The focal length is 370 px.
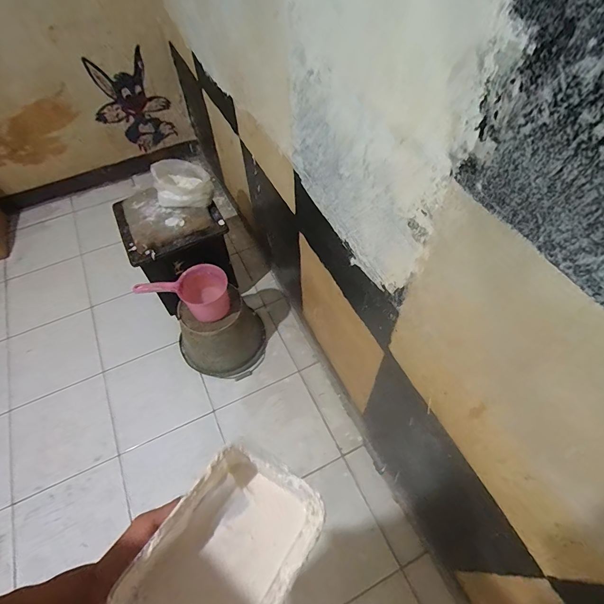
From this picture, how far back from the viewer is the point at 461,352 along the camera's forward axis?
502 mm

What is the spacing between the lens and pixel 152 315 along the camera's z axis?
1352 millimetres

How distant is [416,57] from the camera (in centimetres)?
36.7

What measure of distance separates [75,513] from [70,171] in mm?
1386

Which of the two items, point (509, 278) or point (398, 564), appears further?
point (398, 564)

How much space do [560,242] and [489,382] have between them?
22.7 centimetres

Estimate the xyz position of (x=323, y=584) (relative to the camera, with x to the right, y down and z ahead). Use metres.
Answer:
(0.053, 0.703, 0.928)

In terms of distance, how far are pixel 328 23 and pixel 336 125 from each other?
126 mm

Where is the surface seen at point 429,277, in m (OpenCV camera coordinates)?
(0.169, -0.032, 0.493)

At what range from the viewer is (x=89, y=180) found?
5.681 ft

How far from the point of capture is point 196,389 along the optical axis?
1.219m

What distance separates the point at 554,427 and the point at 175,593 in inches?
15.84

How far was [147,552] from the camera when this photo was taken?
309 mm

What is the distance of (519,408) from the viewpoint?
1.424 feet

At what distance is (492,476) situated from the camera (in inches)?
21.52

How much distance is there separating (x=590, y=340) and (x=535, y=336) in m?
0.055

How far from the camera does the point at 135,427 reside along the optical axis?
1157 millimetres

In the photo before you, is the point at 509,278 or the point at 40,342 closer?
the point at 509,278

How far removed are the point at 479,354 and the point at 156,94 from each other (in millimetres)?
1708

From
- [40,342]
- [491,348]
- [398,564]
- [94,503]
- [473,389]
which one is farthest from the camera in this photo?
[40,342]

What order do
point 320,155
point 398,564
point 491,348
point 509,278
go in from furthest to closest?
1. point 398,564
2. point 320,155
3. point 491,348
4. point 509,278

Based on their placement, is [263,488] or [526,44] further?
[263,488]

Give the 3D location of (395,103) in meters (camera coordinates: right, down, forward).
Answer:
(0.104, -0.222, 0.417)
